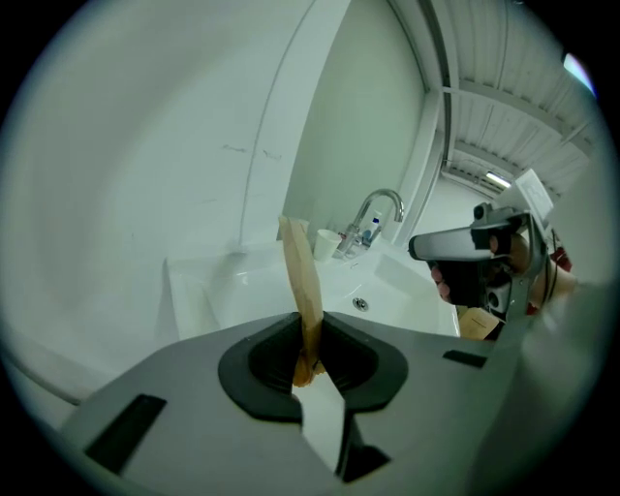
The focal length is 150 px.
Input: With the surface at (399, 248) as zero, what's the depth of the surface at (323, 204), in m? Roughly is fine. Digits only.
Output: -0.18
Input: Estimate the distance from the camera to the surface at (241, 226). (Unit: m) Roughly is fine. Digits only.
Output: 0.28
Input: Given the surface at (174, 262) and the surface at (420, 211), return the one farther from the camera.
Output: surface at (420, 211)
